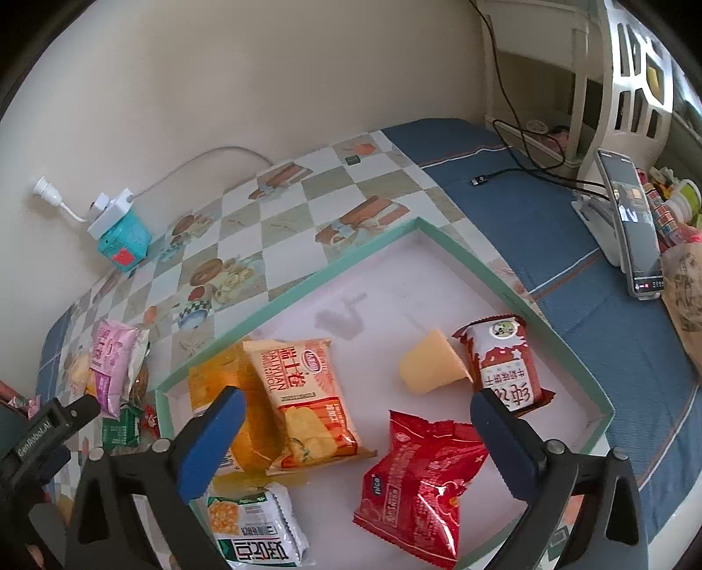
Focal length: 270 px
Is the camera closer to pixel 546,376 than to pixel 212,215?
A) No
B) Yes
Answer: B
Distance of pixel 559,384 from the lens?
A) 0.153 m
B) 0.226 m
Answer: A
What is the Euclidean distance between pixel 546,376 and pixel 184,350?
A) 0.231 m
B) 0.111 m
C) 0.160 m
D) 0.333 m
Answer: D
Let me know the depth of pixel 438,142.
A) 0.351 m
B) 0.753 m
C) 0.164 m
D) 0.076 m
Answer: A
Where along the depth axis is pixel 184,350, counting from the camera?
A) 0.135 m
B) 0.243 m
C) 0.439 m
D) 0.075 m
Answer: B
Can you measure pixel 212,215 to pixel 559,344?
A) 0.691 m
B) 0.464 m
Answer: B
